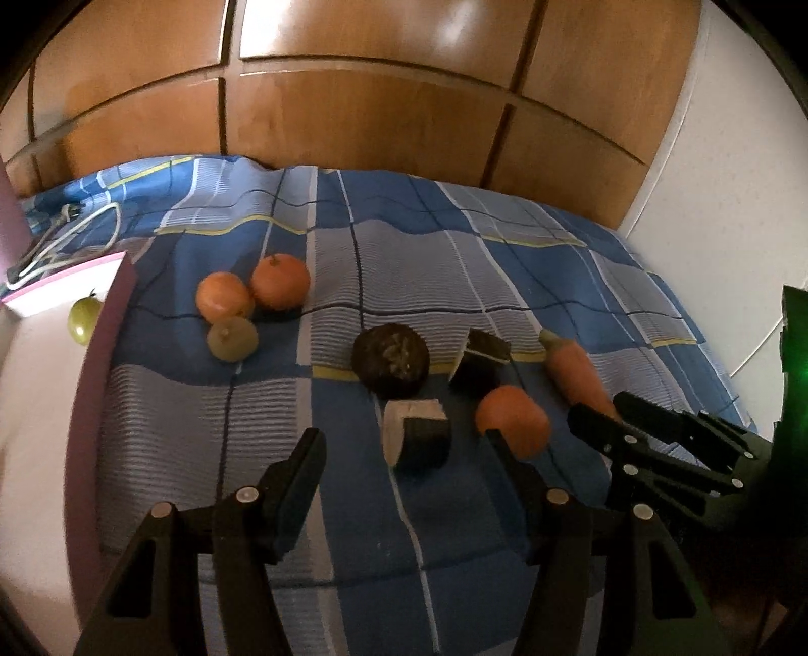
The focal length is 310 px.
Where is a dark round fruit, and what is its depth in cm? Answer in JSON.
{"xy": [391, 358], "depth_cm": 15.7}
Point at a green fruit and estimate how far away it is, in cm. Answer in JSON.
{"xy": [233, 340], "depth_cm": 15.1}
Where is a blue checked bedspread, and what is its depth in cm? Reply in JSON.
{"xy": [454, 263], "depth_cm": 26.0}
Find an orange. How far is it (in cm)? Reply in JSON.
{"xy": [513, 419], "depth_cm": 13.5}
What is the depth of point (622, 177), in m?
0.438
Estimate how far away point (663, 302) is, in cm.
34.4
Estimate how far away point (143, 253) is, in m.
0.198
